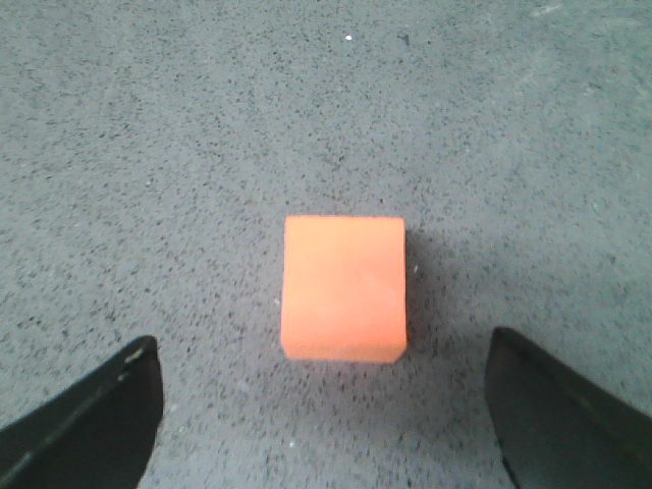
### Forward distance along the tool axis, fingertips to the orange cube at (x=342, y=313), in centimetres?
10.5 centimetres.

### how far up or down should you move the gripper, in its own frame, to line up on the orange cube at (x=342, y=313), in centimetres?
Down: 4.5 centimetres.

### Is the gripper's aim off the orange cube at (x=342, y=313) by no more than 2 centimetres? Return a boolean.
False

